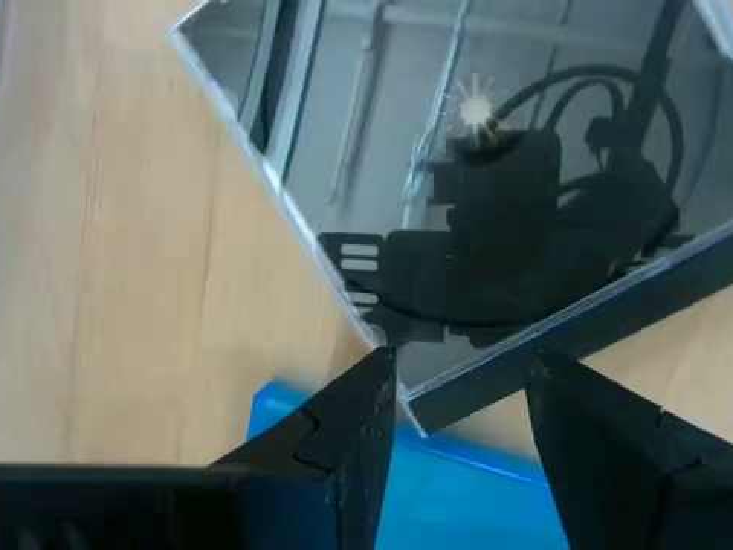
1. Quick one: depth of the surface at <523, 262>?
141 mm.
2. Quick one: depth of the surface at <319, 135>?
148 mm.
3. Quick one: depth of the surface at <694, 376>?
139 mm.
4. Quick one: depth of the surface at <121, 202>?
167 mm.
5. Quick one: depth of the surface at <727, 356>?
136 mm.
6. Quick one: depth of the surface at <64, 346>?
181 mm.
